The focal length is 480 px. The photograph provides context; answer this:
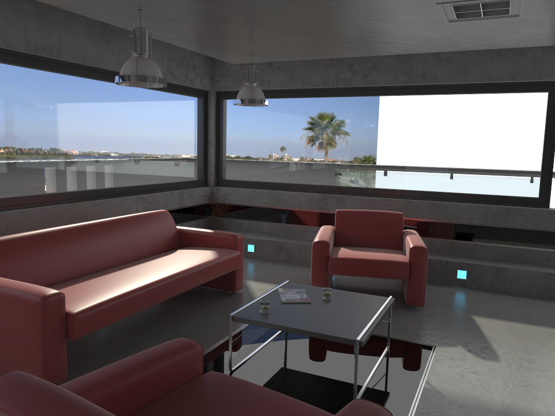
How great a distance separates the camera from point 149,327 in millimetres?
4278

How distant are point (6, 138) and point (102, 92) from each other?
1.35 m

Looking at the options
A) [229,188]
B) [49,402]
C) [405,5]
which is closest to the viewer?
[49,402]

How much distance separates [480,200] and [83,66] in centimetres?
499

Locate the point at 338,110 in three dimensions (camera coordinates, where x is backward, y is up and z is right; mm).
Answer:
(-6808, 1378, 864)

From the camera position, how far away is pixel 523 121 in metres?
5.84

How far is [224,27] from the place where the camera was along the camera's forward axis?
13.7 feet

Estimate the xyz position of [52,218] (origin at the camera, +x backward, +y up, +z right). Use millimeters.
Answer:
(-4944, -103, -2317)

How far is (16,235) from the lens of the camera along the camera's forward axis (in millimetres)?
3802

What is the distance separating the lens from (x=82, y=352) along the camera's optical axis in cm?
375

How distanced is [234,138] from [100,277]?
158 inches

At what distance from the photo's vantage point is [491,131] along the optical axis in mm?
6002

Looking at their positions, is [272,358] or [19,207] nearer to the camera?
[272,358]

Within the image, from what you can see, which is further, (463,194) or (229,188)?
(229,188)

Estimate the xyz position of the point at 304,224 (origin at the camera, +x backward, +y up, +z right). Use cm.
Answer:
(-701, -24, 40)

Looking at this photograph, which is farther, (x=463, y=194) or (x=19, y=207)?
(x=463, y=194)

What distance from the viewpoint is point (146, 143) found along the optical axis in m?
6.37

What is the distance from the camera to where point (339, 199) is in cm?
674

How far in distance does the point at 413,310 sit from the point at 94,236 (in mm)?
3204

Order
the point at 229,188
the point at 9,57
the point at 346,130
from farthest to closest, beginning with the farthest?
the point at 229,188
the point at 346,130
the point at 9,57

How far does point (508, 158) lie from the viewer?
5.96m

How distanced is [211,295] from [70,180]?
2.01 m

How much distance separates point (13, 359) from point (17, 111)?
2580 millimetres
